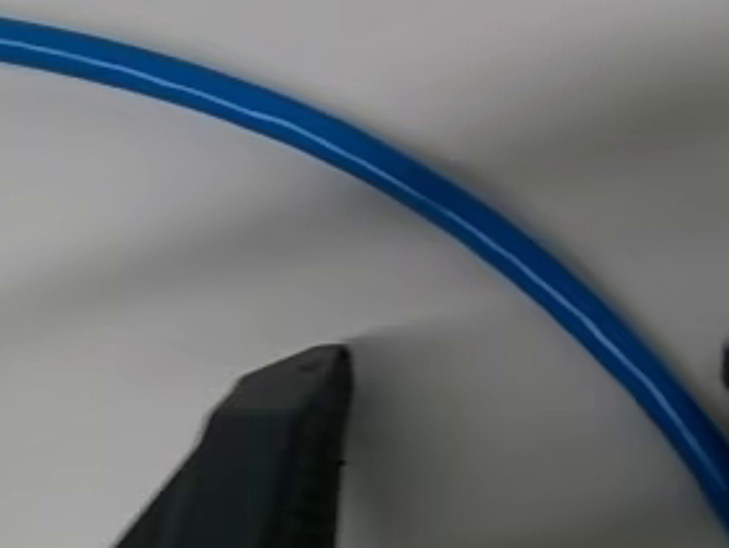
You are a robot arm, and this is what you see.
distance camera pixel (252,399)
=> 8.3 centimetres
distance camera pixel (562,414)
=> 10.1 centimetres
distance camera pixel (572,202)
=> 10.1 centimetres
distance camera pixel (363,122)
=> 10.2 centimetres
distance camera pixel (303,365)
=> 9.3 centimetres
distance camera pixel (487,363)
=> 10.1 centimetres
